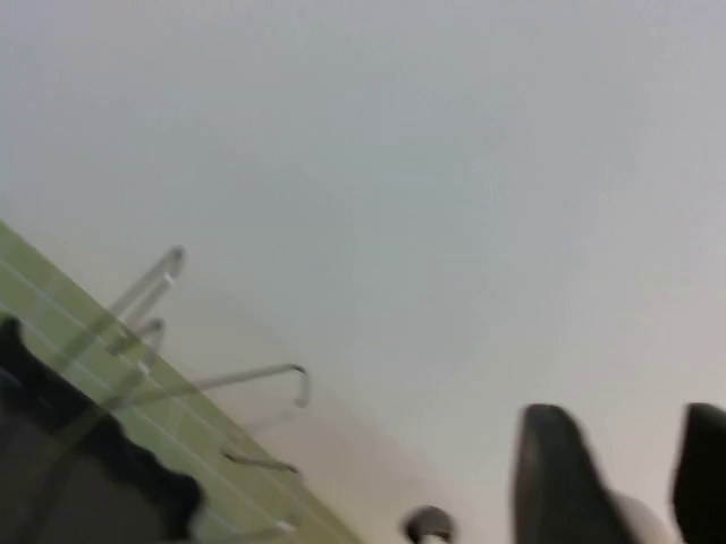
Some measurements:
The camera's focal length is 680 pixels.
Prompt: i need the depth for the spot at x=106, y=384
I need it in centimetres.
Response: Approximately 56.2 cm.

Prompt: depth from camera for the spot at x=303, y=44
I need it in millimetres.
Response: About 488 mm.

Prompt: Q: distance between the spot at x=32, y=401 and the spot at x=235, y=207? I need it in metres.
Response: Around 0.205 m, point to point.

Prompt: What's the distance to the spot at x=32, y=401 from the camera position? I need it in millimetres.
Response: The camera is 482 mm from the spot at x=32, y=401.

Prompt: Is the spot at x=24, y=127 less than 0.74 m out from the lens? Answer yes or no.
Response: Yes

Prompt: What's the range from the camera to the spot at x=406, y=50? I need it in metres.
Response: I'd say 0.488 m.

